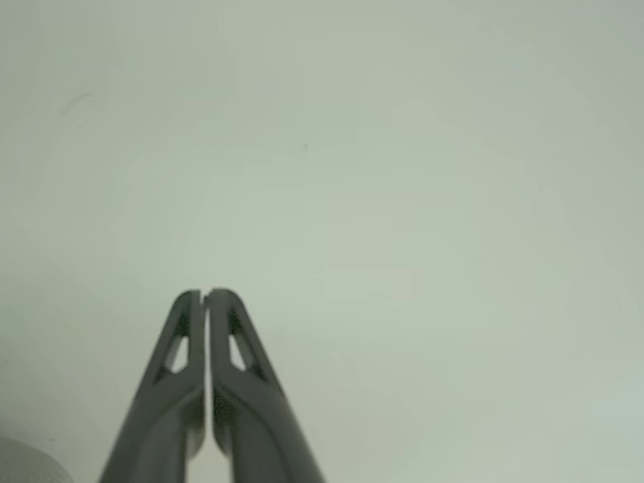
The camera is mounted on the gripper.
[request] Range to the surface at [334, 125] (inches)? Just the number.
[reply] 22
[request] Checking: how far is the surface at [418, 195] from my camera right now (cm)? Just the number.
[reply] 63
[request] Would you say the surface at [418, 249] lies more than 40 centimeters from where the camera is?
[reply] Yep
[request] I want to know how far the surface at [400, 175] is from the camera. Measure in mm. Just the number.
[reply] 608
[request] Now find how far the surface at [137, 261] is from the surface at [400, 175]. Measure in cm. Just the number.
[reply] 32
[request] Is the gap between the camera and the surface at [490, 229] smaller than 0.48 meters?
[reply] Nope
